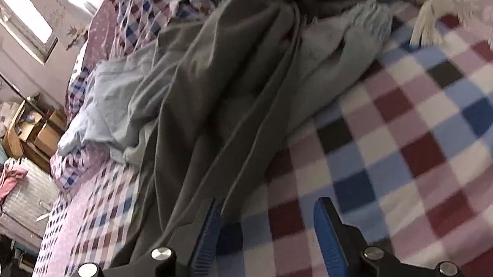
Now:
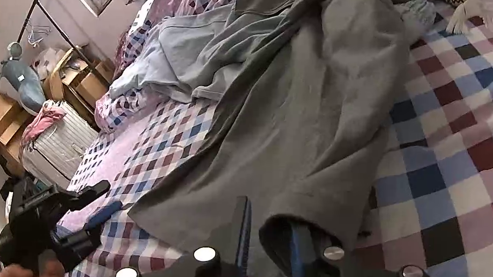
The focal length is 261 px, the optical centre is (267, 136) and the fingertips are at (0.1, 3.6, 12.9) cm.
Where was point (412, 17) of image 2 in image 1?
[360, 33]
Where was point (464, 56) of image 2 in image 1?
[442, 82]
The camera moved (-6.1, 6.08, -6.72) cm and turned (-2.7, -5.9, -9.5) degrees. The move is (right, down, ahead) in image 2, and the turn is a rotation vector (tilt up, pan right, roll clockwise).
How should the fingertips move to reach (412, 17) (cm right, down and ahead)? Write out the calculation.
Match in image 1: (360, 33)
Lens distortion: too large to triangulate
Estimated depth ~ 24.6 cm
Right of the camera ~ 16.9 cm
Down from the camera ~ -13.8 cm
Offset = (right, down, depth) - fingertips = (16.9, -13.8, 24.6) - (0.1, 3.6, 12.9) = (16.8, -17.4, 11.7) cm
If I closed now, would that point be between the fingertips? no
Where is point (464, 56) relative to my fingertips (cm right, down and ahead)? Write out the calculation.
Match in image 1: (442, 82)
Lens distortion: too large to triangulate
Estimated depth ~ 20.4 cm
Right of the camera ~ 20.6 cm
Down from the camera ~ -8.4 cm
Offset = (right, down, depth) - fingertips = (20.6, -8.4, 20.4) - (0.1, 3.6, 12.9) = (20.5, -12.0, 7.5) cm
If I closed now, would that point be between the fingertips? no
